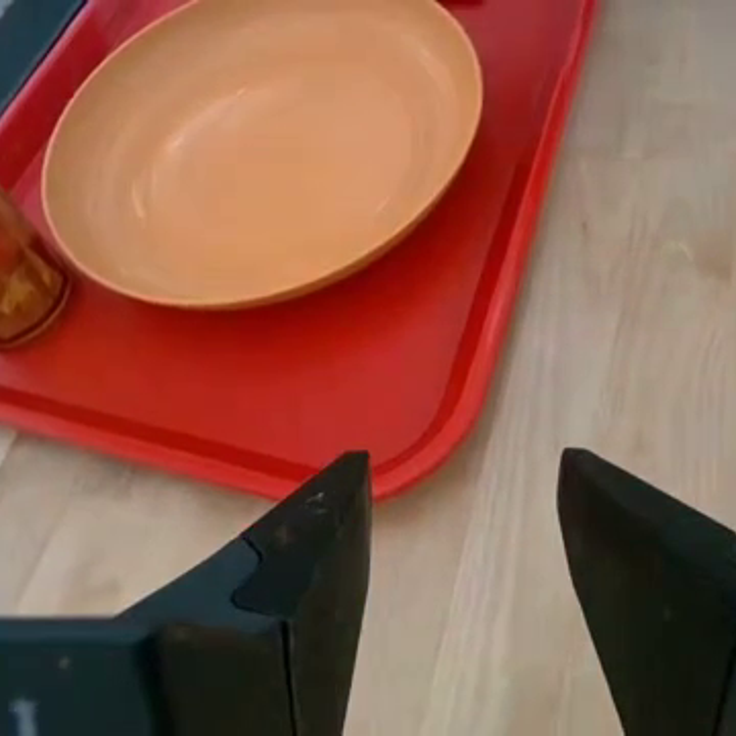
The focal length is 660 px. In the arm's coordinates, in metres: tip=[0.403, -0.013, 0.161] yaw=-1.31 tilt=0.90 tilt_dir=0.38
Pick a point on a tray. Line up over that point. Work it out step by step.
Tray: pixel (358, 389)
Where the gripper would land: (499, 651)
Error right in the picture ≈ -0.058 m
Error up in the picture ≈ 0.116 m
Picture right, in the arm's axes = (cos(yaw), sin(yaw)) = (cos(-1.31), sin(-1.31)) = (0.258, -0.966)
Picture up, in the arm's axes = (-sin(yaw), cos(yaw)) = (0.966, 0.258)
Move = error right · picture right + error up · picture up = -0.058 · (0.258, -0.966) + 0.116 · (0.966, 0.258) = (0.097, 0.086) m
Target = tip + move = (0.403, -0.013) + (0.097, 0.086) = (0.500, 0.073) m
Distance to move = √(0.097² + 0.086²) = 0.130 m
Already lined up (within 0.02 m)? 0.130 ≥ 0.02, so no
